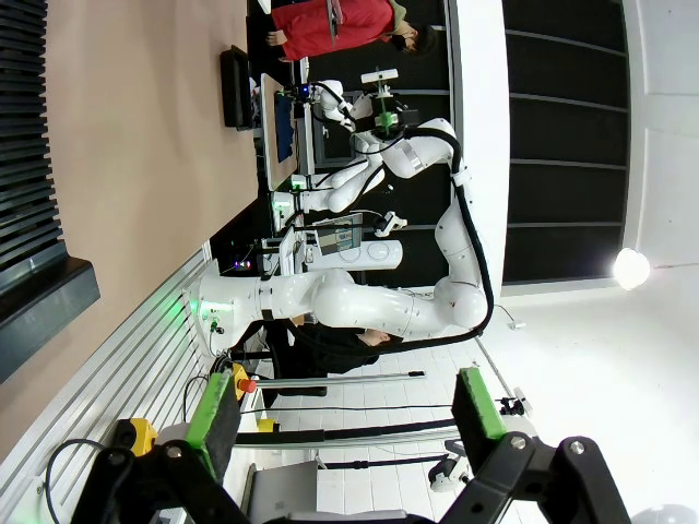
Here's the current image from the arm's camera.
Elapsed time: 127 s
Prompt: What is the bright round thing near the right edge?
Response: a lit lamp

Prompt: please estimate depth for the surface at (526, 80)
Report lengths in m.
Response: 4.40

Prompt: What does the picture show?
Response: A sideways view of a room with white robot arms, people in the background, and a black gripper with green pads in front.

Prompt: How far away does the point at (27, 164) sit from the point where this was shot? Report lengths in m.
Response: 0.20

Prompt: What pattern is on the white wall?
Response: brick pattern

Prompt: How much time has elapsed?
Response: 127 s

